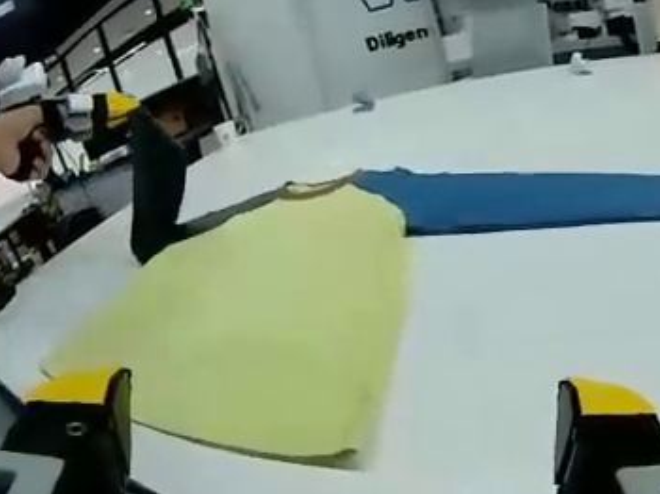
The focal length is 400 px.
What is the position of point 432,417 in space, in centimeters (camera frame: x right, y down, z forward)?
(5.5, 9.3, 19.7)

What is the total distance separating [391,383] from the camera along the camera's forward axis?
23.0cm

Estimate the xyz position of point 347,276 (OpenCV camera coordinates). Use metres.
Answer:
(0.016, 0.026, 0.345)

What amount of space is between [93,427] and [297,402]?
172 mm

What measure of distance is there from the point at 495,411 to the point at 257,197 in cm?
51.1

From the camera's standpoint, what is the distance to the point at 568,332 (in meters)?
0.21

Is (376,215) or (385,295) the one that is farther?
(376,215)

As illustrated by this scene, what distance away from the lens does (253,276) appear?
15.68 inches

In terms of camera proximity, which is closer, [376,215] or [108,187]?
[376,215]

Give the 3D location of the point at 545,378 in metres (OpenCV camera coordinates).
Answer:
(0.118, 0.076, 0.189)

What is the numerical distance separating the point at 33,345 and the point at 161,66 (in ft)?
13.79

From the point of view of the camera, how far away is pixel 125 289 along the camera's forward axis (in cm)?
46.0

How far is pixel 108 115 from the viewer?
1.337ft

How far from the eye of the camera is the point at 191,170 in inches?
43.50

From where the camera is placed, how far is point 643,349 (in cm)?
17.0

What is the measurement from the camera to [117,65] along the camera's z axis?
12.794 ft

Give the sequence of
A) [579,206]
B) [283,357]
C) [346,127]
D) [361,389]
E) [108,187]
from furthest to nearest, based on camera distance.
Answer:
[108,187], [346,127], [579,206], [283,357], [361,389]

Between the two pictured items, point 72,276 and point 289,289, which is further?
point 72,276

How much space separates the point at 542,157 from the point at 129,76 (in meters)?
4.75

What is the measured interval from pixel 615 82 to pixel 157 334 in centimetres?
93.2

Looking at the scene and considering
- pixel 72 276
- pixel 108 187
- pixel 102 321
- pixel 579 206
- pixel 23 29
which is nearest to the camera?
pixel 579 206

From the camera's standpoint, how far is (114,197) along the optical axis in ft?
8.03

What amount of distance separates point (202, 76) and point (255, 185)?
2.45 metres
